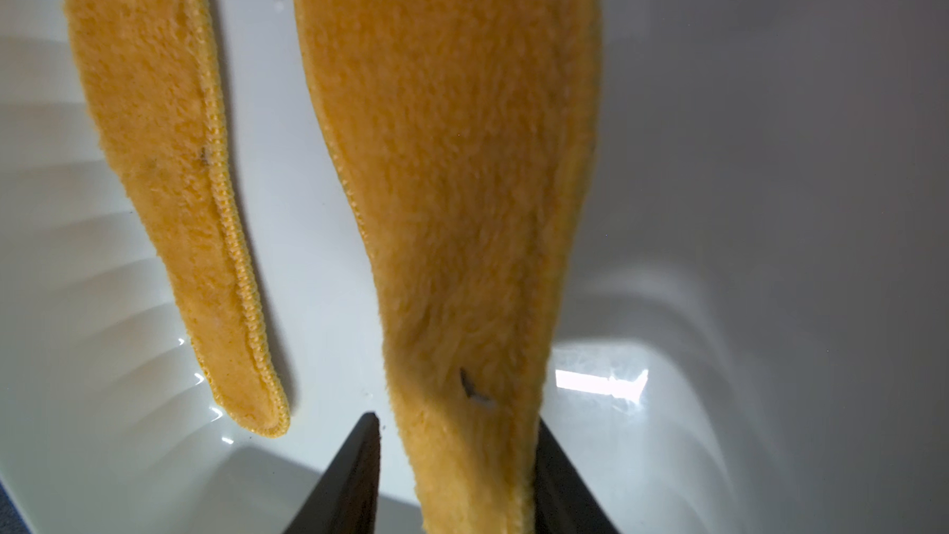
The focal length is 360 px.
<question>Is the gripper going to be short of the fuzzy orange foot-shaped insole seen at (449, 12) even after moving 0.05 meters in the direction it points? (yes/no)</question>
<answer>no</answer>
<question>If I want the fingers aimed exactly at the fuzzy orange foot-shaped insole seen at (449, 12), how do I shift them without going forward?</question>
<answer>0.000 meters to the right, 0.092 meters up</answer>
